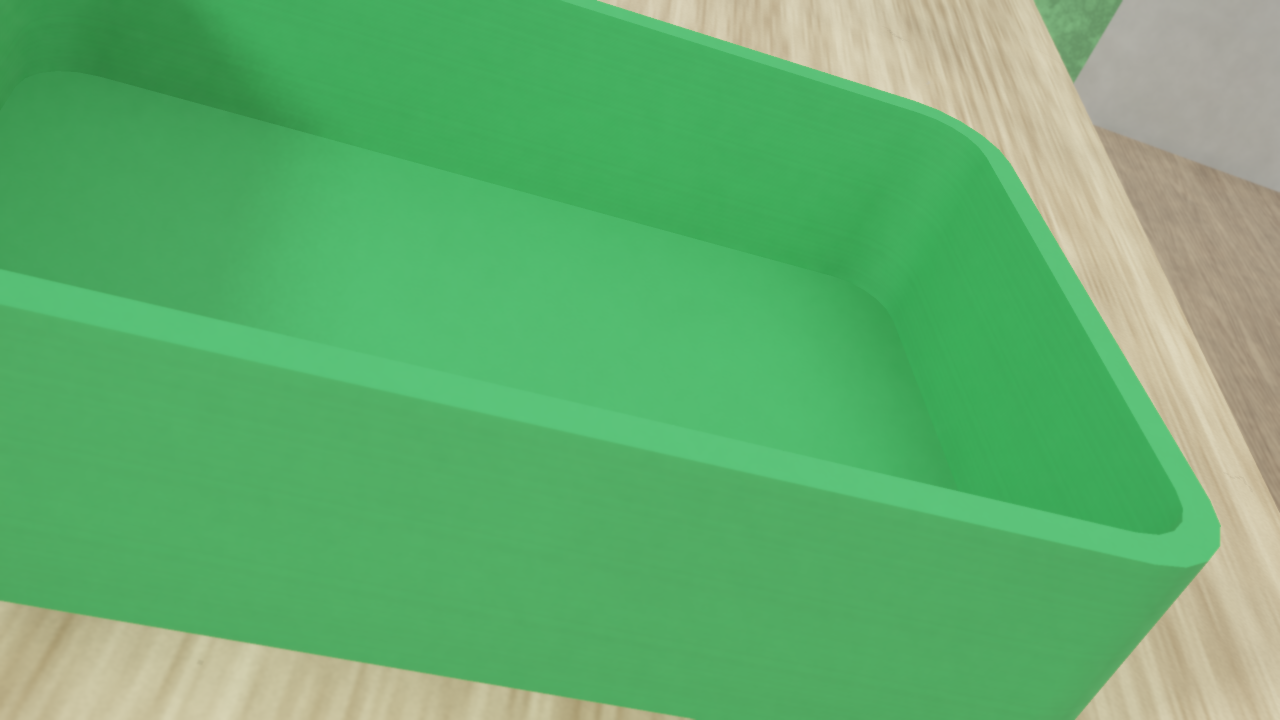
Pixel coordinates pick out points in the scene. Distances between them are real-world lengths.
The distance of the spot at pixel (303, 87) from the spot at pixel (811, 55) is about 19 cm.
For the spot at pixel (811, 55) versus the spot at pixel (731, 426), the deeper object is the spot at pixel (811, 55).
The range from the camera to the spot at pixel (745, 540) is 17 cm.
